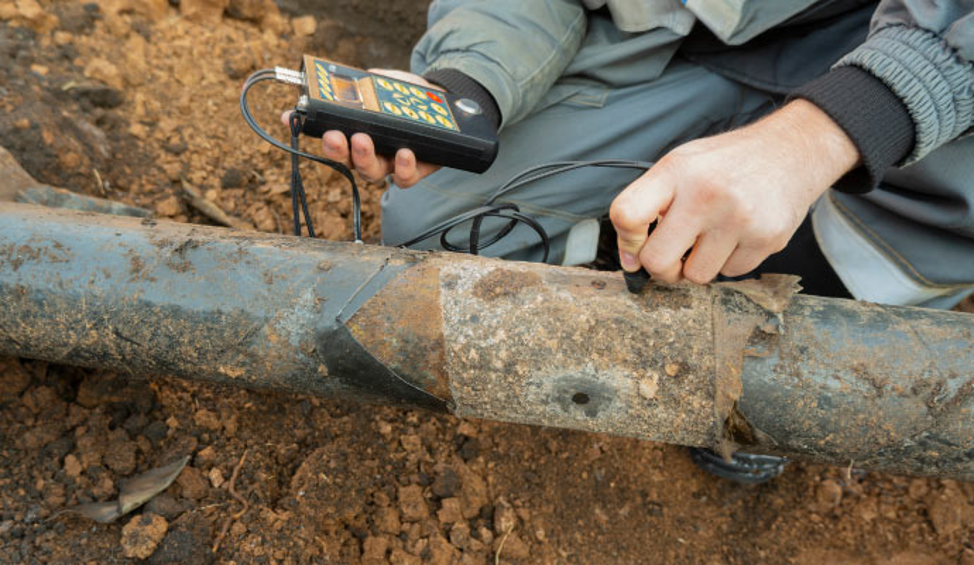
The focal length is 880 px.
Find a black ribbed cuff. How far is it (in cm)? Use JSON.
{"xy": [863, 122], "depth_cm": 61.0}
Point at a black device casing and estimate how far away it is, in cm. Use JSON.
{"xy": [400, 129], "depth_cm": 68.1}
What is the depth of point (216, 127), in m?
1.009
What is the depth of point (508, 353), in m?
0.586
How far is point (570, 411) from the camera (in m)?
0.600
